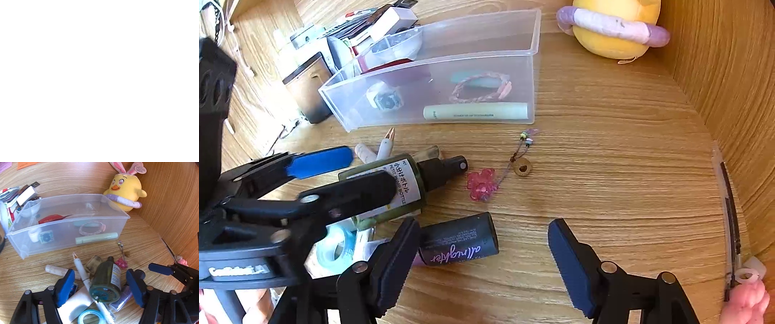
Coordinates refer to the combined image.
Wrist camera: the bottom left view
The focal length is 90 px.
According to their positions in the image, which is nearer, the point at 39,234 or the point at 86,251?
the point at 39,234

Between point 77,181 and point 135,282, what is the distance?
1.318 feet

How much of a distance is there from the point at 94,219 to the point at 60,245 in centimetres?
9.1

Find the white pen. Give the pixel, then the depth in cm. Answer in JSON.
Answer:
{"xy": [80, 271], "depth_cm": 13.3}

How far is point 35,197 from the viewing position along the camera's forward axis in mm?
242

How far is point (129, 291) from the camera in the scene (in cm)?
11.9

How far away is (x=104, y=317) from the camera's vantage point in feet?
0.309

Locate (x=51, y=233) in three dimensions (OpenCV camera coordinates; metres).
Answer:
(-0.087, -0.017, 0.142)

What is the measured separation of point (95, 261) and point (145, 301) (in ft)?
0.393

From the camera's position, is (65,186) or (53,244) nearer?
(53,244)

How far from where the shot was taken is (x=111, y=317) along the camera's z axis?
9.5cm

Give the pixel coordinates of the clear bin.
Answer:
(65,234)

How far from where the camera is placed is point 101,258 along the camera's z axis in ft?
0.615

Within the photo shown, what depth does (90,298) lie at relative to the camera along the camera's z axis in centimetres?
11.6

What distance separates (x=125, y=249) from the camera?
0.216 m

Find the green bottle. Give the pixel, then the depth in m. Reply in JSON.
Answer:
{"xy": [105, 284], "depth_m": 0.093}

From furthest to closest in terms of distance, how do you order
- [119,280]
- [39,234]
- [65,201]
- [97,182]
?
[97,182] > [65,201] > [39,234] > [119,280]

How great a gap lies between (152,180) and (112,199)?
0.204 m

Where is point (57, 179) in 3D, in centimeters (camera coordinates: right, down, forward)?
(-17.0, -25.9, 26.0)

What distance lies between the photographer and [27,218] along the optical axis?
0.606 ft
